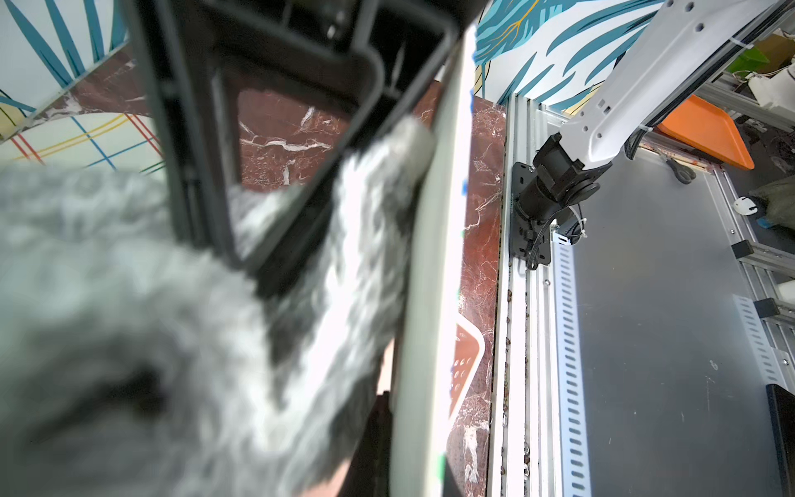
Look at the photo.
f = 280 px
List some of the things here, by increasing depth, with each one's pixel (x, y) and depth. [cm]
- orange tray: [470, 348], 31.8 cm
- orange tray: [699, 124], 74.2 cm

